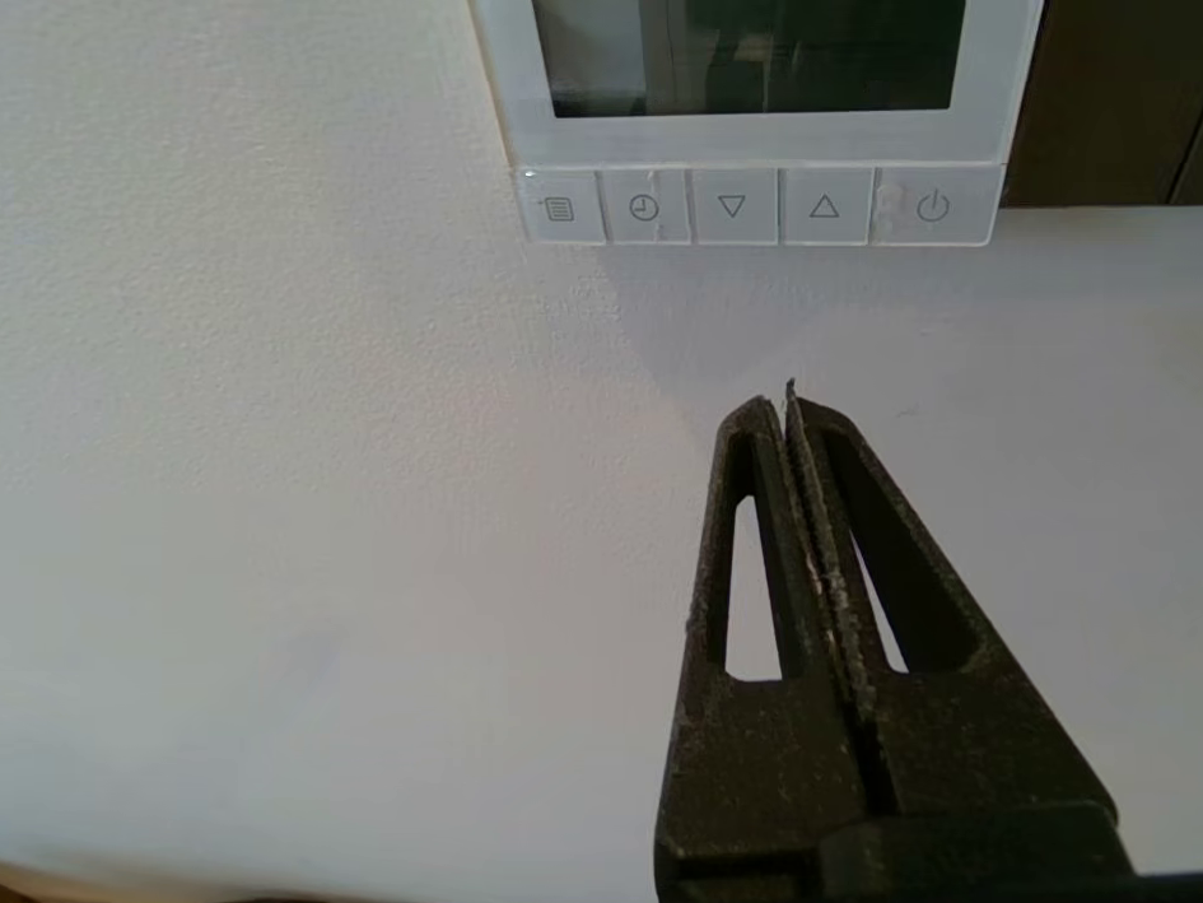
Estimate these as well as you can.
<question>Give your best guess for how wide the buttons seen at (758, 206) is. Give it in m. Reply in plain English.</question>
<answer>The span of the buttons seen at (758, 206) from edge to edge is 0.015 m.</answer>
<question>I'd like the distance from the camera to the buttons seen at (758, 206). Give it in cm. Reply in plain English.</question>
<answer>The camera is separated from the buttons seen at (758, 206) by 14.4 cm.</answer>
